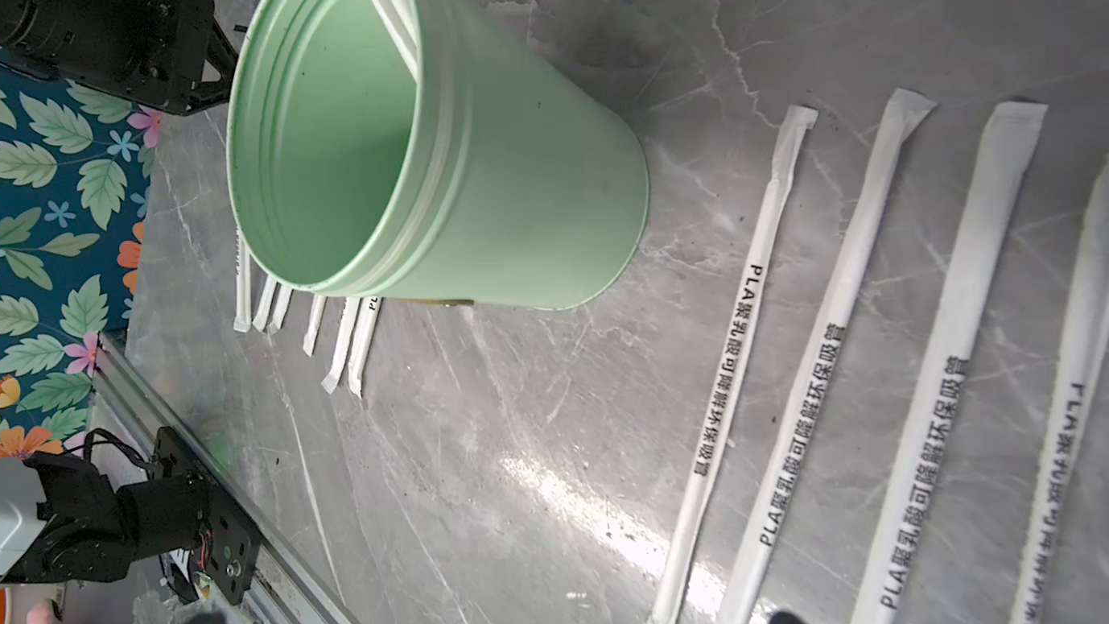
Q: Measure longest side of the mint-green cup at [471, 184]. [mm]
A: Looks like 181 millimetres.
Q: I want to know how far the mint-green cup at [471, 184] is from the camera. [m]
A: Somewhere near 0.164 metres.
